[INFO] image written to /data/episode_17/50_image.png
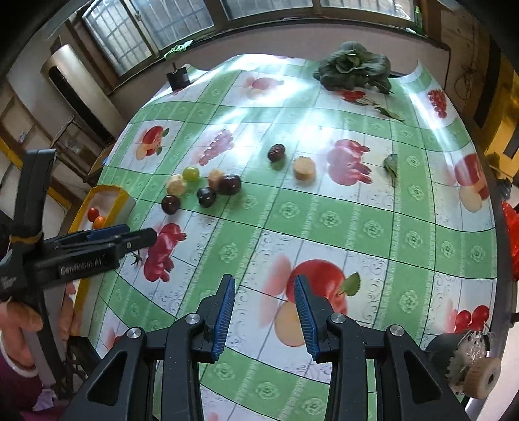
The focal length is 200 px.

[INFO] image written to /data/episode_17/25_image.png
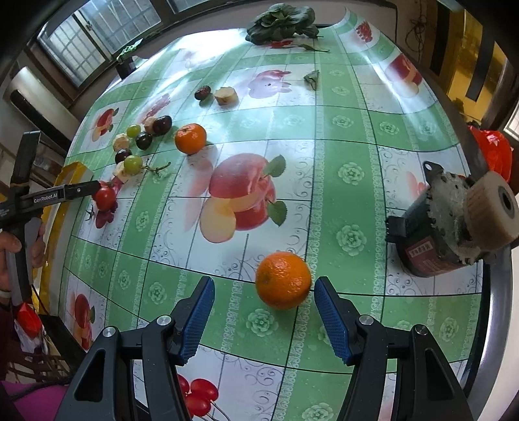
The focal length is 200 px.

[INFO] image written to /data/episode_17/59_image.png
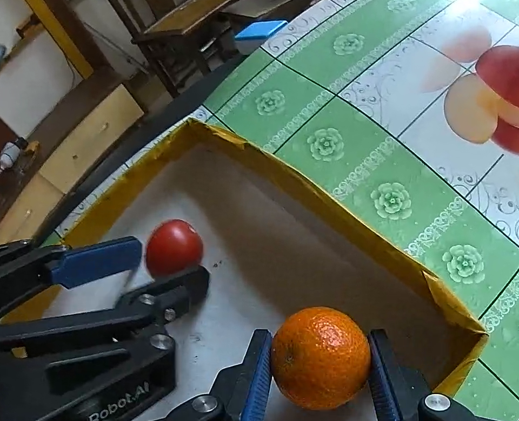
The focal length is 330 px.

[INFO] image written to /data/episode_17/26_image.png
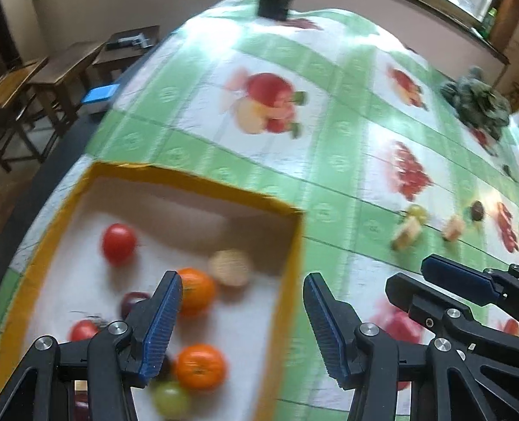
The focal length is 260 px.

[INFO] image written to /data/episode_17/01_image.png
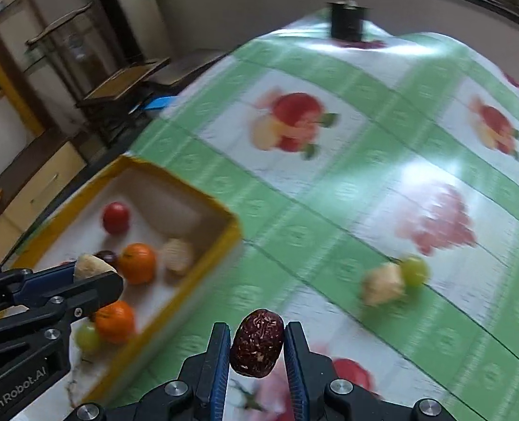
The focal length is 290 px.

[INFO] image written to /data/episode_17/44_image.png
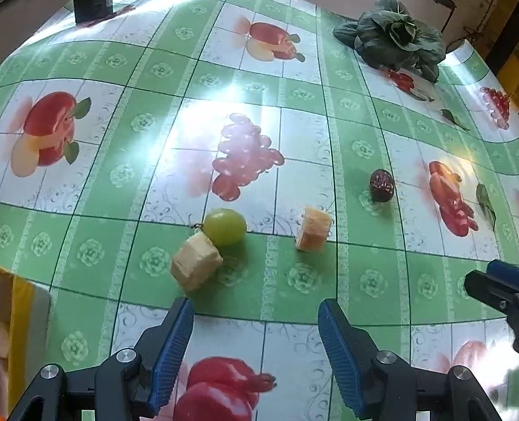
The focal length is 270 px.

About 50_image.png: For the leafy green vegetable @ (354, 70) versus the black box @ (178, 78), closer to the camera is the leafy green vegetable.
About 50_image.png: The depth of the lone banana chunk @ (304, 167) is 23.6 cm.
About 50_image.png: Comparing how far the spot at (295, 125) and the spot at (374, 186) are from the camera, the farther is the spot at (295, 125).
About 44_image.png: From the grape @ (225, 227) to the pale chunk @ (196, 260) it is 3.1 cm.
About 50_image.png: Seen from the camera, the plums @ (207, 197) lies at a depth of 24.7 cm.
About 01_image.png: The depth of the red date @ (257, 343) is 10.4 cm.
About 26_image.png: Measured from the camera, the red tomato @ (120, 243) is 17.3 cm away.
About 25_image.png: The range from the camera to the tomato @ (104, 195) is 19.8 cm.
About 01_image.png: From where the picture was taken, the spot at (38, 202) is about 138.9 cm away.
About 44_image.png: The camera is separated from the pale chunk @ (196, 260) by 14.4 cm.
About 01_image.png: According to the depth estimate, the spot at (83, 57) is 128.6 cm from the camera.
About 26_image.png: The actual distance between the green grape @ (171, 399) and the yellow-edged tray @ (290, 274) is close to 11.8 cm.
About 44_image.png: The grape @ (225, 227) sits 16.6 cm from the camera.
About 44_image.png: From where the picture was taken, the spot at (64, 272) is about 15.7 cm away.
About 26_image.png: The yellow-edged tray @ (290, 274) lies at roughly 17.6 cm from the camera.
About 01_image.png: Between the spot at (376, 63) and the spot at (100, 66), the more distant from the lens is the spot at (100, 66).
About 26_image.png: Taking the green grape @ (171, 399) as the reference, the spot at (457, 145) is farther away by 20.8 cm.
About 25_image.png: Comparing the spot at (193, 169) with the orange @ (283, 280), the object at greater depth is the spot at (193, 169).
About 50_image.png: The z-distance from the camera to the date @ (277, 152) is 25.4 cm.
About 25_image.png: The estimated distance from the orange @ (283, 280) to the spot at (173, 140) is 22.8 cm.
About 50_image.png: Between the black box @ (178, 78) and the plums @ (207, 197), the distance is 43.2 cm.
